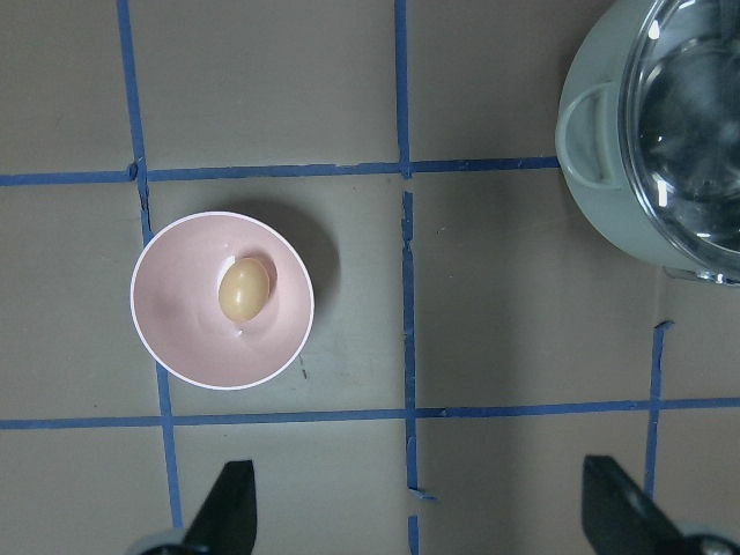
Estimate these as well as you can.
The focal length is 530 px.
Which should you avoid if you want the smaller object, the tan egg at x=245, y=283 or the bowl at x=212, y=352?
the bowl
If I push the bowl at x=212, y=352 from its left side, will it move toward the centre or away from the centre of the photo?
toward the centre
